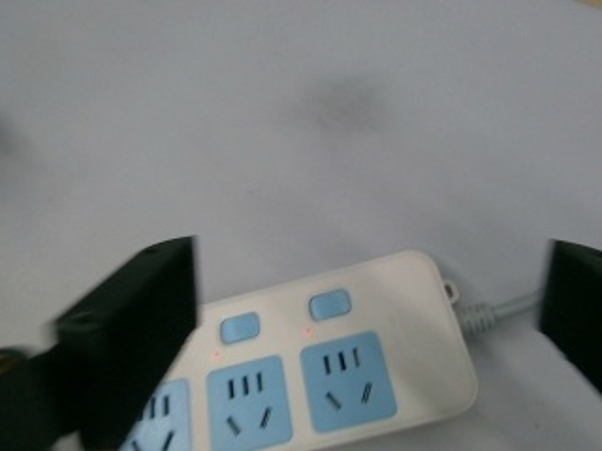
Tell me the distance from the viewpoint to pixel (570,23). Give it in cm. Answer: 24.8 cm.
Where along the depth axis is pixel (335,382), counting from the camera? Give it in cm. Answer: 16.5 cm.
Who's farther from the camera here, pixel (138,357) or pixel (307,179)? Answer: Pixel (307,179).
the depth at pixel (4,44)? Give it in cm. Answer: 40.8 cm.
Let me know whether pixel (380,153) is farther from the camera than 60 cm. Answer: No.
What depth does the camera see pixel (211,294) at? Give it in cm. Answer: 23.0 cm.
